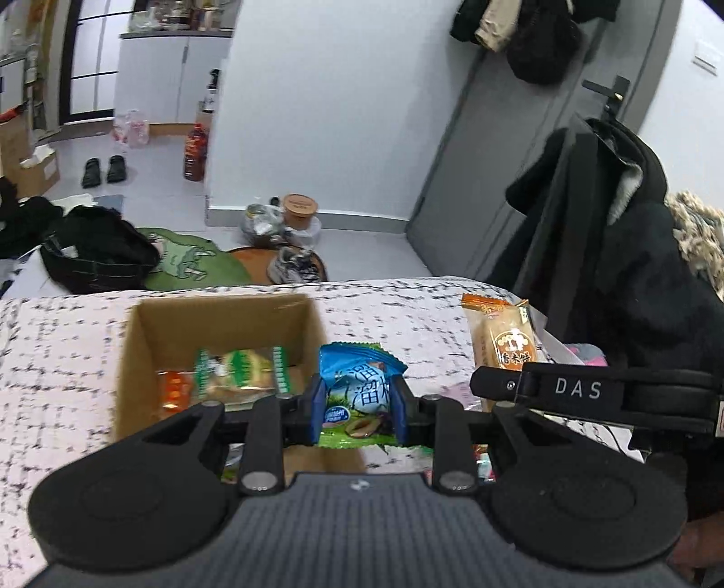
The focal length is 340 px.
Q: Please tell me the depth of the open cardboard box at pixel (150, 326) as seen from the camera. Answer in cm.
A: 24.4 cm
Q: How far off is the spot at (188, 56) from whoever took this picture, in cm?
A: 153.4 cm
Q: Between the green wrapped snack at pixel (240, 371) and the spot at (153, 96), which is nearer the lens?
A: The green wrapped snack at pixel (240, 371)
Q: Next, the distance between the spot at (287, 235) and the open cardboard box at pixel (150, 326). Answer in cm.
A: 102.2 cm
Q: Is the spot at (197, 116) more in the foreground than the black bag at pixel (95, 253)?
A: No
Q: how far the green wrapped snack at pixel (240, 371) from the black bag at pixel (95, 253)
Answer in cm.
A: 80.5 cm
